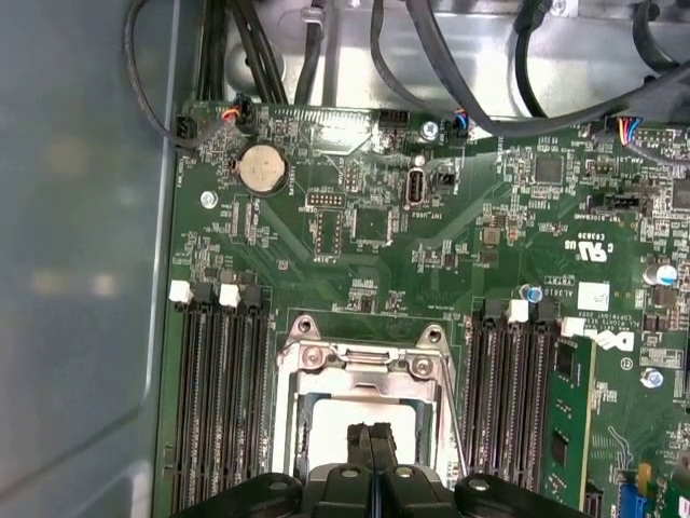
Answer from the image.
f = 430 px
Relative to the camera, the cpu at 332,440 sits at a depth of 0.177 metres.
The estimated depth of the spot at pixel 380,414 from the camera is 0.176 metres.
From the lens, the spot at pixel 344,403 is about 0.178 metres away.
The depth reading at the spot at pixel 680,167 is 0.180 metres.
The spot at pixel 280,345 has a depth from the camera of 0.186 metres.
